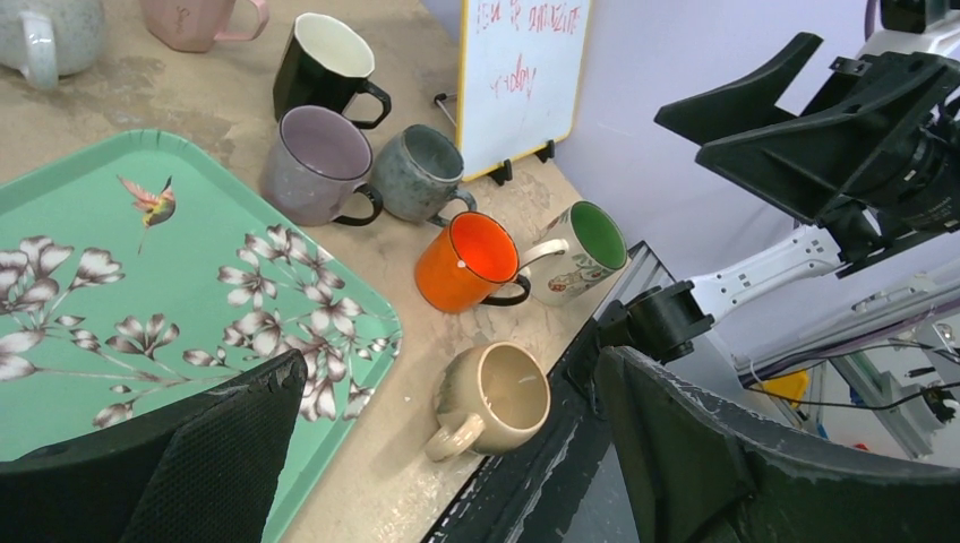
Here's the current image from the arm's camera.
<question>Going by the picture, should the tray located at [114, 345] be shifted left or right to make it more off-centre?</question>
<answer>left</answer>
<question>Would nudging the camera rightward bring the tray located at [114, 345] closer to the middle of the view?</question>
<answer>no</answer>
